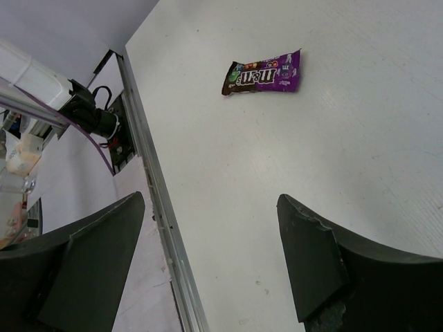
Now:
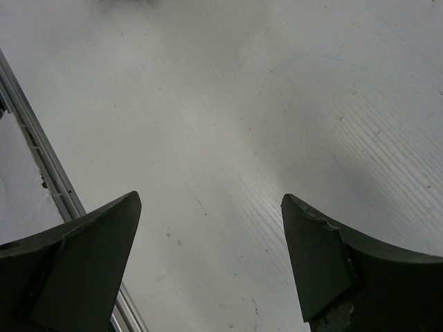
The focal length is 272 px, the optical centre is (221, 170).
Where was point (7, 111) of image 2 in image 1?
[137, 155]
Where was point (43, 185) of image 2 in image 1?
[152, 217]
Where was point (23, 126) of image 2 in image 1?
[145, 168]
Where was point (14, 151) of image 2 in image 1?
[135, 186]
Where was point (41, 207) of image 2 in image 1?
[146, 235]
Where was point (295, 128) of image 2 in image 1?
[392, 209]
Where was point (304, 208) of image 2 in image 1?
on the gripper
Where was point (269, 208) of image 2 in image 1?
hidden
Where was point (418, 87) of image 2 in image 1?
out of view
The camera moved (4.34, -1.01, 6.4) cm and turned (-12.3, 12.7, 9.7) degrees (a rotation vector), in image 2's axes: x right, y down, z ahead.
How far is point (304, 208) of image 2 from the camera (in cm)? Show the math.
Match in image 1: it moves with the camera, so can't triangulate
Estimated depth ≈ 11.7 cm
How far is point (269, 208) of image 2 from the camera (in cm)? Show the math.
Match in image 1: hidden, so can't triangulate
Estimated depth ≈ 25.4 cm
